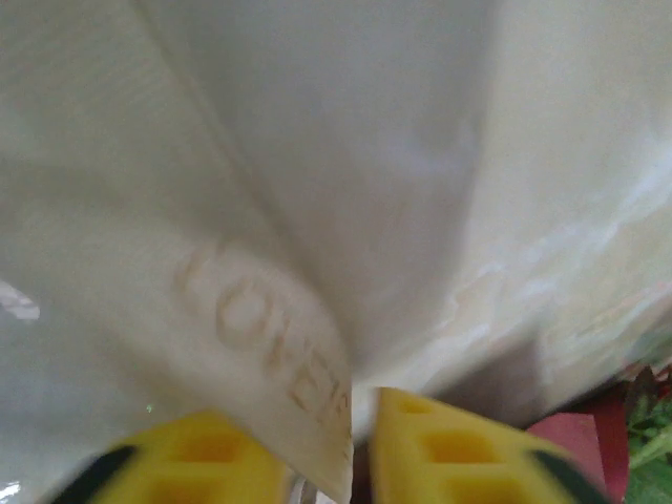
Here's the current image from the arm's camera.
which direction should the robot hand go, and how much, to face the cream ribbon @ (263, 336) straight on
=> 1.1 centimeters left and 3.1 centimeters up
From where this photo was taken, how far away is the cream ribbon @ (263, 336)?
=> 6.7 centimeters
